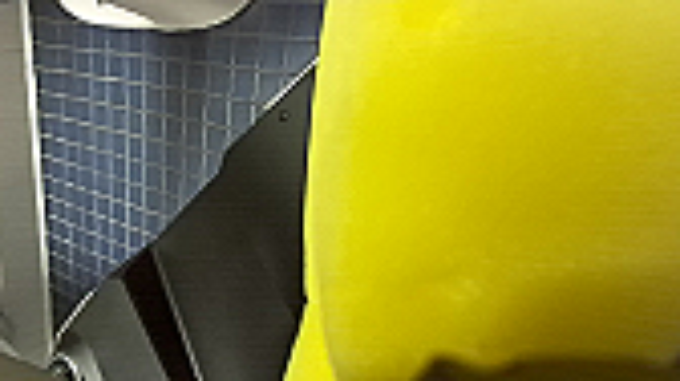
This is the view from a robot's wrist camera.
From where the picture was taken, the surface at [62, 91] is about 0.791 m away.
The depth at the surface at [74, 91] is 0.773 m.
When the surface at [297, 99] and the surface at [62, 50] are compared by distance to the camera, the closer is the surface at [297, 99].
The camera is separated from the surface at [115, 233] by 0.809 m.
In camera coordinates, the surface at [176, 58] has a depth of 0.634 m.
In this image, the depth of the surface at [26, 115] is roughly 0.856 m.
